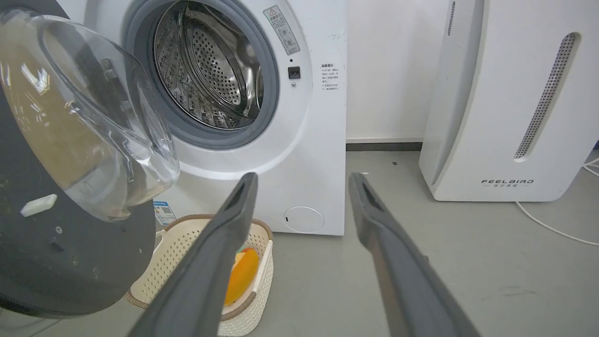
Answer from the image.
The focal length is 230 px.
<question>Compute the norm of the vector from point 364,62 to point 359,294.
A) 101 in
B) 30 in
C) 68 in
D) 45 in</question>
<answer>B</answer>
<question>Seen from the camera, which is farther off, point 373,300 or point 313,13?
A) point 373,300
B) point 313,13</question>
<answer>A</answer>
<question>Checking: how far is point 359,294 from my camera right now?
A) 7 in
B) 22 in
C) 12 in
D) 38 in</question>
<answer>B</answer>
